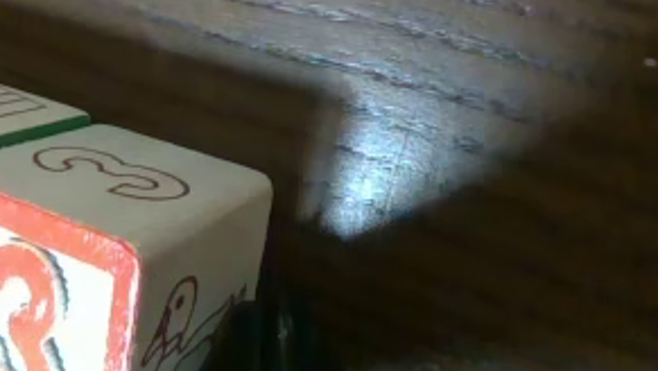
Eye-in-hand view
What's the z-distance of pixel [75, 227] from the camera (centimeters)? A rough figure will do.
Pixel [75, 227] is at a depth of 7 cm.
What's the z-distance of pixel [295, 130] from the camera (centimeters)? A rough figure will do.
Pixel [295, 130] is at a depth of 9 cm.
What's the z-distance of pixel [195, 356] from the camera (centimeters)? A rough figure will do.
Pixel [195, 356] is at a depth of 8 cm.
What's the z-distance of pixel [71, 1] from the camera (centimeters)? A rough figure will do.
Pixel [71, 1] is at a depth of 10 cm.
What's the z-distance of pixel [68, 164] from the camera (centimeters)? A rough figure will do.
Pixel [68, 164] is at a depth of 8 cm.
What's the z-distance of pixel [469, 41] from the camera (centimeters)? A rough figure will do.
Pixel [469, 41] is at a depth of 8 cm.
